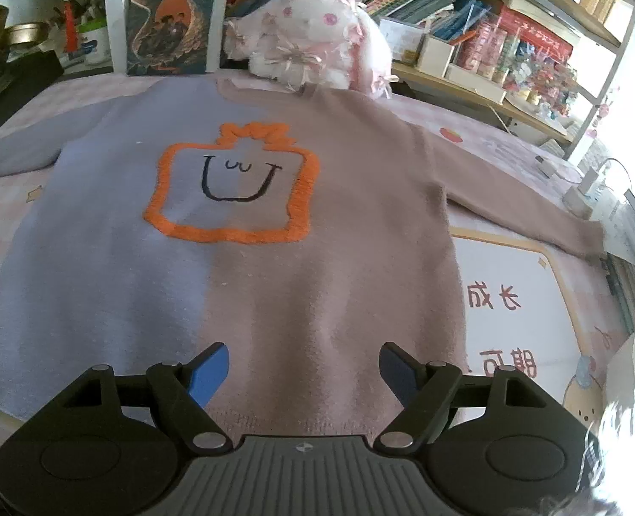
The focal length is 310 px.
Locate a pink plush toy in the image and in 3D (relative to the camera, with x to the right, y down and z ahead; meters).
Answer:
(312,44), at (-0.003, -0.297, 0.370)

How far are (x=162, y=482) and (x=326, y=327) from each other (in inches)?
6.33

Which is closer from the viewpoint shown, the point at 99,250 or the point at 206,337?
the point at 206,337

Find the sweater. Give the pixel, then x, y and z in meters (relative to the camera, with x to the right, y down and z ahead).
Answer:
(236, 269), at (-0.054, 0.007, 0.210)

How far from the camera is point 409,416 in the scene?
63 millimetres

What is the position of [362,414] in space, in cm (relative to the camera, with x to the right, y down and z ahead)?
(2.6, 8.9, 16.5)

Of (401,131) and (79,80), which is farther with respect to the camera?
(79,80)

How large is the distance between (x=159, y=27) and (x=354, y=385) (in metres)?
0.56

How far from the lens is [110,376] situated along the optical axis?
2.79 inches

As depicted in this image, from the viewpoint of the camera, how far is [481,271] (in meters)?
0.27

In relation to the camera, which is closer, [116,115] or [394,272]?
[394,272]

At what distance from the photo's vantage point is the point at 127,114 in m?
0.32

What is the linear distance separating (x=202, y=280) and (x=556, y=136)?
740 mm

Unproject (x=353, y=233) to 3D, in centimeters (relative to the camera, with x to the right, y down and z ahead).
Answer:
(2.8, -1.9, 24.8)

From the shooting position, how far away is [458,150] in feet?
1.27

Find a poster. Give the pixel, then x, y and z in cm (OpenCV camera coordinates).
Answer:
(171,27), at (-22.1, -36.7, 36.2)

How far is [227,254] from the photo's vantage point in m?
0.21

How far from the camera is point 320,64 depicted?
0.39m

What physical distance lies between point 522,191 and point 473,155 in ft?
0.28

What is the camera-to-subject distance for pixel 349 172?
29.6 cm
